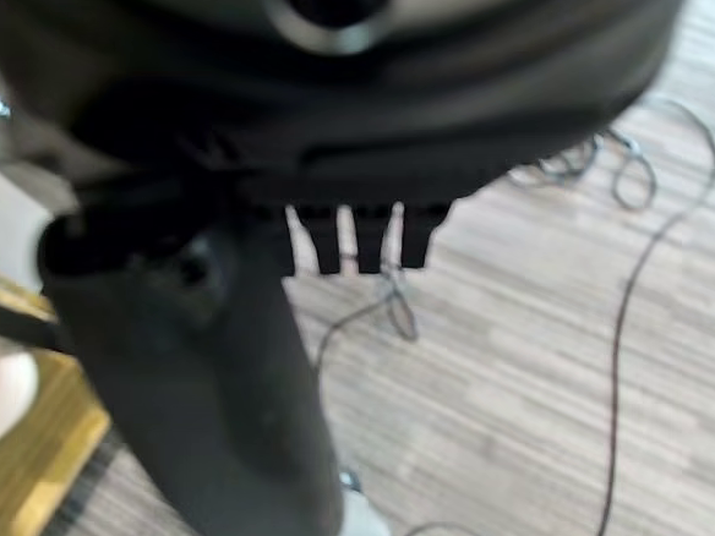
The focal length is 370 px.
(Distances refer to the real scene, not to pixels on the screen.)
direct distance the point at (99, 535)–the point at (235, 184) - 26.0 inches
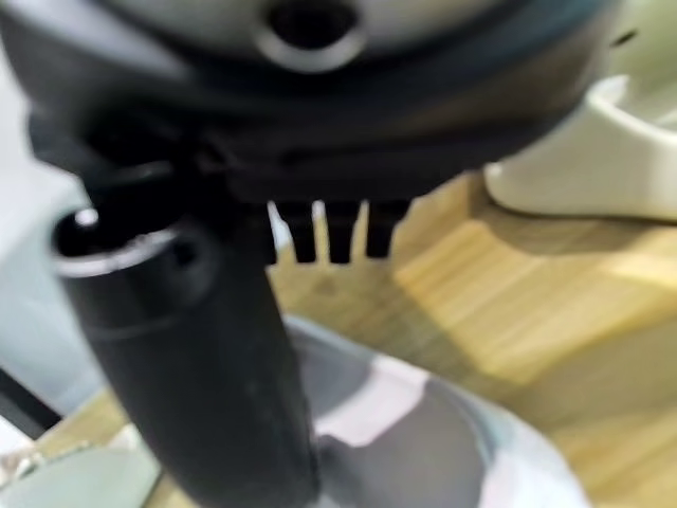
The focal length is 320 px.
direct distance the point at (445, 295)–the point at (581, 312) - 3.3 inches
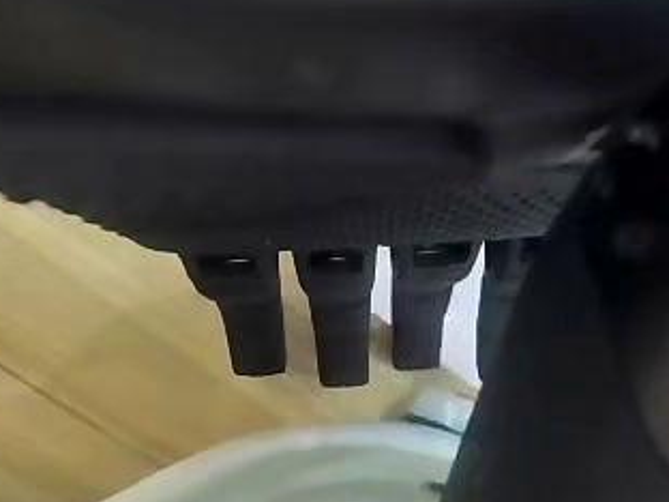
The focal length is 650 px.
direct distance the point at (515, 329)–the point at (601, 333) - 0.4 inches
